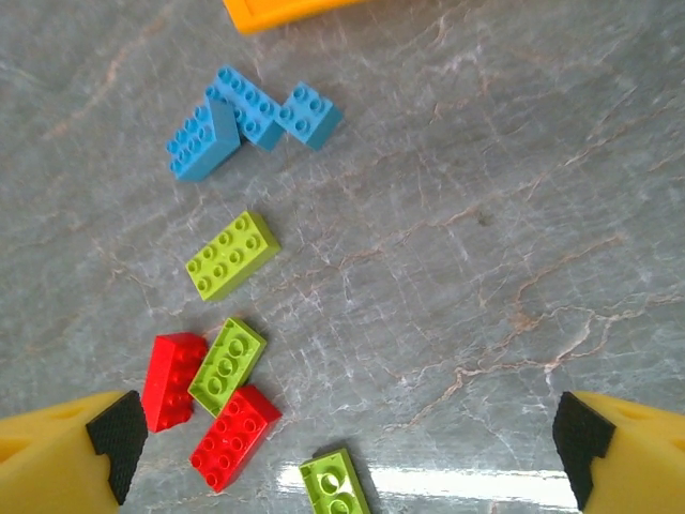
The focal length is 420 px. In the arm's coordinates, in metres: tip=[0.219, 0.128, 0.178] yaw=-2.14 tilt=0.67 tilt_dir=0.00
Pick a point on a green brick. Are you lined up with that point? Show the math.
Green brick: pixel (233, 353)
Where the gripper would land, going straight down: (459, 340)
Error right in the image ≈ -0.152 m
Error up in the image ≈ -0.014 m
Image right, in the arm's axes = (cos(yaw), sin(yaw)) = (cos(-2.14), sin(-2.14)) = (-0.539, -0.842)
Image up, in the arm's axes = (-sin(yaw), cos(yaw)) = (0.842, -0.539)
Move = error right × image right + error up × image up = -0.152 × (-0.539, -0.842) + (-0.014) × (0.842, -0.539) = (0.070, 0.136) m
New position = tip + move = (0.219, 0.128) + (0.070, 0.136) = (0.289, 0.264) m
Distance to move = √(0.070² + 0.136²) = 0.153 m
Lined up (within 0.02 m)? 0.153 ≥ 0.02, so no
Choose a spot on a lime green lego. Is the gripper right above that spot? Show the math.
Lime green lego: pixel (246, 243)
Where the gripper would land, going straight down: (459, 340)
Error right in the image ≈ -0.134 m
Error up in the image ≈ 0.060 m
Image right, in the arm's axes = (cos(yaw), sin(yaw)) = (cos(-2.14), sin(-2.14)) = (-0.539, -0.842)
Image up, in the arm's axes = (-sin(yaw), cos(yaw)) = (0.842, -0.539)
Move = error right × image right + error up × image up = -0.134 × (-0.539, -0.842) + 0.060 × (0.842, -0.539) = (0.123, 0.080) m
New position = tip + move = (0.219, 0.128) + (0.123, 0.080) = (0.342, 0.208) m
Distance to move = √(0.123² + 0.080²) = 0.147 m
Lined up (within 0.02 m)? 0.147 ≥ 0.02, so no
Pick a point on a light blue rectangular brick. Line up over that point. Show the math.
Light blue rectangular brick: pixel (255, 109)
Where the gripper would land, going straight down: (459, 340)
Error right in the image ≈ -0.132 m
Error up in the image ≈ 0.155 m
Image right, in the arm's axes = (cos(yaw), sin(yaw)) = (cos(-2.14), sin(-2.14)) = (-0.539, -0.842)
Image up, in the arm's axes = (-sin(yaw), cos(yaw)) = (0.842, -0.539)
Move = error right × image right + error up × image up = -0.132 × (-0.539, -0.842) + 0.155 × (0.842, -0.539) = (0.202, 0.028) m
New position = tip + move = (0.219, 0.128) + (0.202, 0.028) = (0.421, 0.156) m
Distance to move = √(0.202² + 0.028²) = 0.204 m
Already lined up (within 0.02 m)? 0.204 ≥ 0.02, so no
